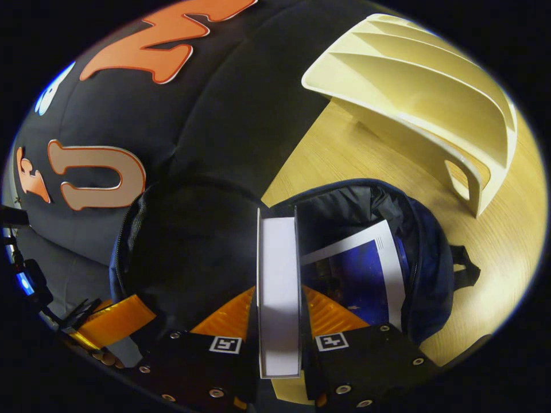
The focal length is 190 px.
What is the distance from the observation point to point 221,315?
91mm

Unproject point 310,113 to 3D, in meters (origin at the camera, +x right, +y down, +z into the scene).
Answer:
(0.092, -0.272, 0.414)

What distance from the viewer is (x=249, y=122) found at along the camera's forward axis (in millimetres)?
361

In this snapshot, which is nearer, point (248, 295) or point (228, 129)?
point (248, 295)

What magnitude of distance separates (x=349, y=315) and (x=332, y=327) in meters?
0.016

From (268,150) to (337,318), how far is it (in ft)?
1.342

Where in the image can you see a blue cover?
(361, 281)

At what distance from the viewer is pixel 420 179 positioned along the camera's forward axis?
0.207 m

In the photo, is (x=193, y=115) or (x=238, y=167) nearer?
(x=193, y=115)

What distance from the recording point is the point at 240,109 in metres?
0.335

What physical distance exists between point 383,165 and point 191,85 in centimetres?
39.0

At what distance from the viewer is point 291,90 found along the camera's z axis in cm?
35.6

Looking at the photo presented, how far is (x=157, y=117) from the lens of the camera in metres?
0.267

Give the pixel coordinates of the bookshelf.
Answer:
[419, 86]

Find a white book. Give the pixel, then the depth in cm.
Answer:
(279,258), 13.2 cm

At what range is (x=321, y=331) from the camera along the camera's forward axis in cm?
7.1

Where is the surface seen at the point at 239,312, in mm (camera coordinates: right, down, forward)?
(-22, 75, 96)

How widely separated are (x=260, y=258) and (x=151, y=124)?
1.178ft

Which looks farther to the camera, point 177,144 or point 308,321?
point 177,144

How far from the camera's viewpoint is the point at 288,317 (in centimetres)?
10.1
